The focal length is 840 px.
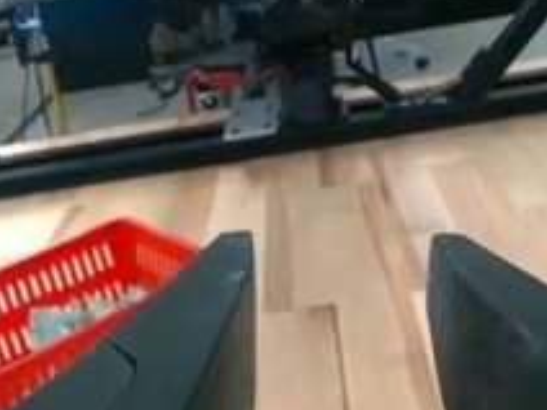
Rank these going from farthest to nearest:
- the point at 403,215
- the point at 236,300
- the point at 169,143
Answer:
1. the point at 169,143
2. the point at 403,215
3. the point at 236,300

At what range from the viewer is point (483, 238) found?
0.52m

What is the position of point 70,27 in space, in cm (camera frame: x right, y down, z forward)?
(-25.5, -22.5, 103.5)

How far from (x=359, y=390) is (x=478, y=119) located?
0.34 m

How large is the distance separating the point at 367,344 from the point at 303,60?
11.39 inches

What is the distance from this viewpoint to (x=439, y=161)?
2.071 feet

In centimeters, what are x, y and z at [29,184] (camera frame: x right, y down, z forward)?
(-20.6, -1.8, 70.7)

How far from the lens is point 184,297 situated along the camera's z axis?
0.09 m

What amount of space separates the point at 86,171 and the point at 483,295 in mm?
646

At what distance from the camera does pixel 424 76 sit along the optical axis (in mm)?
752

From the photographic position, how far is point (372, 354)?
43.5cm

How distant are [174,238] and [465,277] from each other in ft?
1.15

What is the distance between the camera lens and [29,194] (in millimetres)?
707

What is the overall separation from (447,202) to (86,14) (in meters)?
0.62

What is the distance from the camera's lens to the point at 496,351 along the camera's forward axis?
0.274ft

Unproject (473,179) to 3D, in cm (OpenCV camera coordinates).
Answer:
(14.2, -1.9, 59.6)

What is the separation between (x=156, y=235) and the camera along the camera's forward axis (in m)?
0.44

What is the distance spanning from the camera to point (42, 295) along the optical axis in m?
0.45

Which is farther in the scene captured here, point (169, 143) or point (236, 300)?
point (169, 143)

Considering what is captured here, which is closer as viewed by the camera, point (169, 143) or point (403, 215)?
point (403, 215)

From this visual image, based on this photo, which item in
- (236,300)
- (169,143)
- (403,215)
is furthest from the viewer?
(169,143)

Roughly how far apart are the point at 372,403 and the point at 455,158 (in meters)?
0.28
